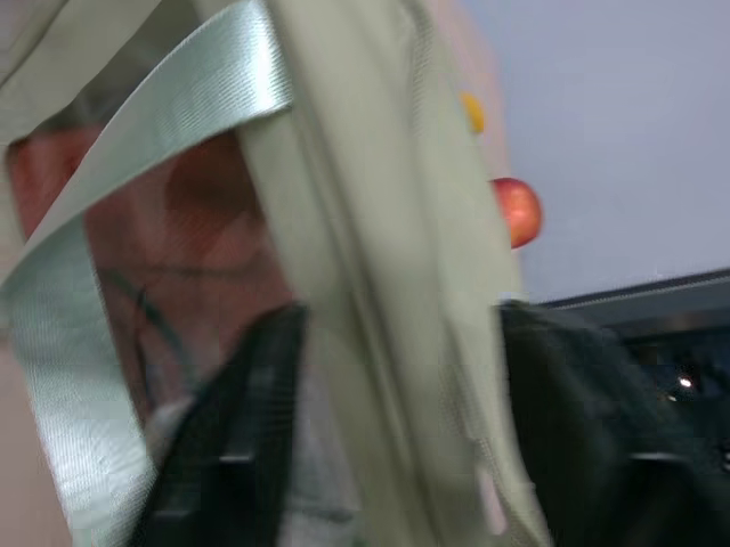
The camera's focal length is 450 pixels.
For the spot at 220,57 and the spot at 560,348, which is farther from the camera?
the spot at 220,57
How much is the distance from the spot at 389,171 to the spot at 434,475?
6.9 cm
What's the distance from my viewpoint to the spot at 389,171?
10.2 cm
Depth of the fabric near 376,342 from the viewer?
9.9 cm
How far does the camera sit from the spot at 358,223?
9.9 cm
